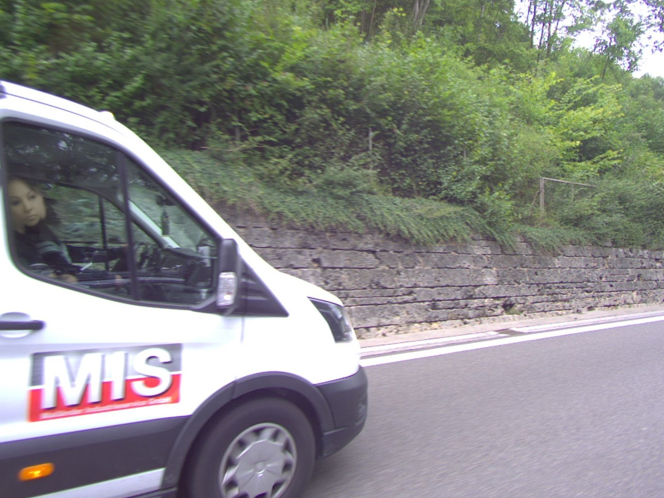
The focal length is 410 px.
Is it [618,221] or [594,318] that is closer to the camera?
[594,318]

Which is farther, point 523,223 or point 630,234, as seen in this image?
point 630,234

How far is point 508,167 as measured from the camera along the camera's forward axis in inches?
408

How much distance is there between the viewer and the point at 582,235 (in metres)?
11.9

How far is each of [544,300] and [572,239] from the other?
2.43 metres

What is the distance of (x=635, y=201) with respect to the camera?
1352 cm

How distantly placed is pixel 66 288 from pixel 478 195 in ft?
29.6

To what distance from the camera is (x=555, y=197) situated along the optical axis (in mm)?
12033

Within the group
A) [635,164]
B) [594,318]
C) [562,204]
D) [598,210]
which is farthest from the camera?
[635,164]

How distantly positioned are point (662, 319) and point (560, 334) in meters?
3.88

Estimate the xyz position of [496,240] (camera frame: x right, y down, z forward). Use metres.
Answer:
(3.78, -0.18, 9.65)

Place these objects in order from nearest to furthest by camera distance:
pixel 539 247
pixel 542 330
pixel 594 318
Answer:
pixel 542 330 → pixel 594 318 → pixel 539 247

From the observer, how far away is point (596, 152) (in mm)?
13103

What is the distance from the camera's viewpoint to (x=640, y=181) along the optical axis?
14454 mm

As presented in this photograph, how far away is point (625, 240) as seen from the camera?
13.8m

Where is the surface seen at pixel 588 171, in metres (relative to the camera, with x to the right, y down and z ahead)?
(7.75, -2.24, 12.76)

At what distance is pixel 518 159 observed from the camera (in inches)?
416

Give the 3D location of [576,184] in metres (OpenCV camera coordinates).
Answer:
(7.32, -1.84, 12.61)

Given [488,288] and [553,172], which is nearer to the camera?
[488,288]

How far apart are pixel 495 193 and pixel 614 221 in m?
5.12

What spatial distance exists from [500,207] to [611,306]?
4754 mm

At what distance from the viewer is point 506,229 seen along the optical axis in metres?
10.1

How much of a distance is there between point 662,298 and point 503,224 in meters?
7.86
